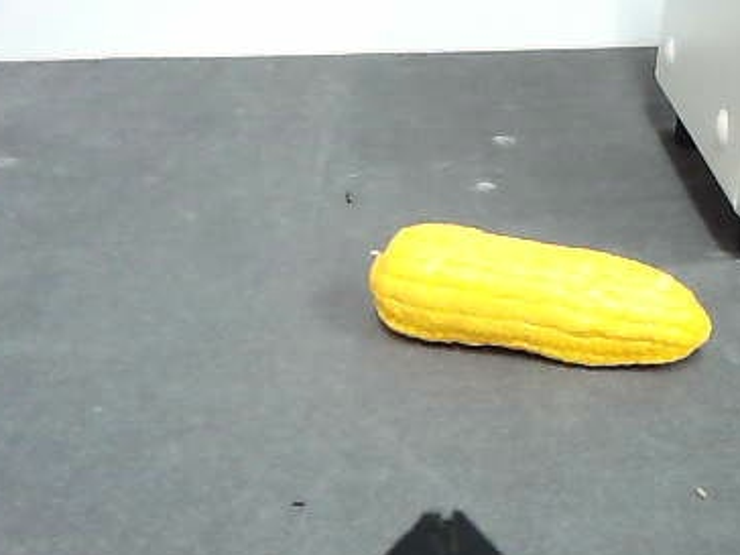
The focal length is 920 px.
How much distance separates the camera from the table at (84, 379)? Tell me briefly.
The table lies at roughly 36 centimetres from the camera.
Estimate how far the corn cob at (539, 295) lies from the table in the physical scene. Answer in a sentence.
The vector from the table to the corn cob has a length of 18 centimetres.
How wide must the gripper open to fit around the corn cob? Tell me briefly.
The corn cob measures 4 centimetres across.
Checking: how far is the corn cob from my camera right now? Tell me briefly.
The depth of the corn cob is 35 centimetres.
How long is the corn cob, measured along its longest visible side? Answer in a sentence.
The longest measurement of the corn cob is around 14 centimetres.
